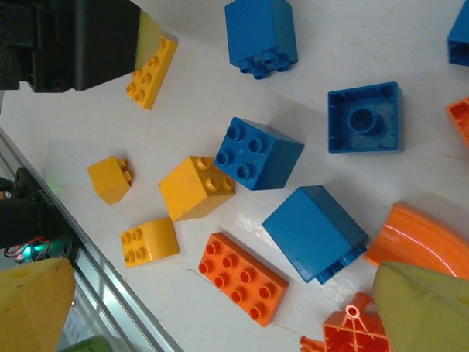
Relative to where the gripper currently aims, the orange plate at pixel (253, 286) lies 2.0 centimetres right and 8.7 centimetres down.
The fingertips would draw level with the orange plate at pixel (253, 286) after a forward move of 7.3 centimetres.
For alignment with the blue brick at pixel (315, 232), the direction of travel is right.
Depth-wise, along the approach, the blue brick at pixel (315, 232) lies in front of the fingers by 5.1 centimetres.
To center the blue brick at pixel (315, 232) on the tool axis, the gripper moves 4.5 centimetres right and 2.5 centimetres down.
